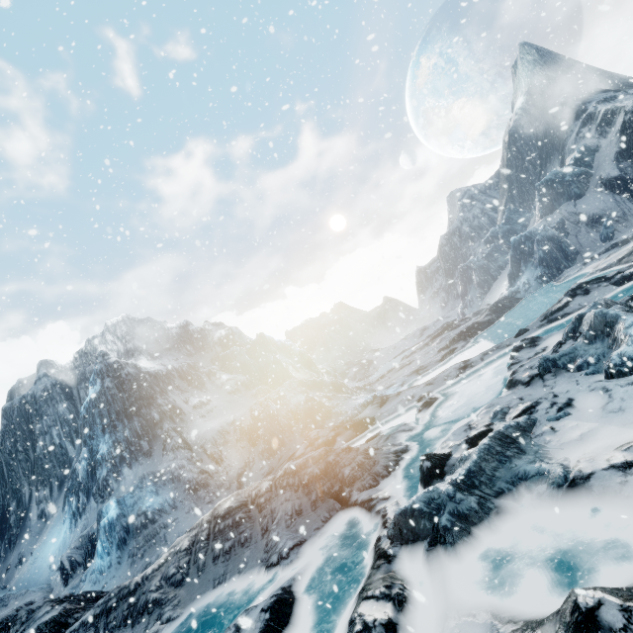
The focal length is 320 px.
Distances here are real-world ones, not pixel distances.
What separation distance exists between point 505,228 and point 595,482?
182 feet

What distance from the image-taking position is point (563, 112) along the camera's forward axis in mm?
45156

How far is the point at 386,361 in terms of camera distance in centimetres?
7200

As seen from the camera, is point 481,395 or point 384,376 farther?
point 384,376

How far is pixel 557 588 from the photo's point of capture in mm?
4000

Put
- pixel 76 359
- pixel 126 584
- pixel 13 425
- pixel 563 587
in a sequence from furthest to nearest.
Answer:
pixel 76 359, pixel 13 425, pixel 126 584, pixel 563 587

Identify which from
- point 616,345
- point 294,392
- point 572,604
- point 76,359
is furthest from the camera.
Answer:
point 76,359

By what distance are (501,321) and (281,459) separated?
2139 cm

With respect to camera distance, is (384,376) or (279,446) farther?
(384,376)

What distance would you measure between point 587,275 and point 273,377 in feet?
107

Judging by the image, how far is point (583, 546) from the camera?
4312 mm

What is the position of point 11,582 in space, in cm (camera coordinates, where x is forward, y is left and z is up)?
(2706, 2609, -2271)

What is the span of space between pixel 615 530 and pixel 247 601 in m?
8.20

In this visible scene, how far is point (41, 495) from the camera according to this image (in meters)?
32.9

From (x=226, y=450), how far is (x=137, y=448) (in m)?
10.3

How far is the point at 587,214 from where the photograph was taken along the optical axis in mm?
33344

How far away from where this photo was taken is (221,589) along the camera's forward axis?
30.4ft

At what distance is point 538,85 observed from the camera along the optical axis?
50750mm

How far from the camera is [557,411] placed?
716 centimetres

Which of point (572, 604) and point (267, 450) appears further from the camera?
point (267, 450)

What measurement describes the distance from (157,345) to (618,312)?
5157 centimetres

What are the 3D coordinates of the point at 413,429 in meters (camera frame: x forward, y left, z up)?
(12.55, -3.86, -4.49)

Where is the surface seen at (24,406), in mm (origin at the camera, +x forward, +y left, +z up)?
(39531, 36505, -11180)
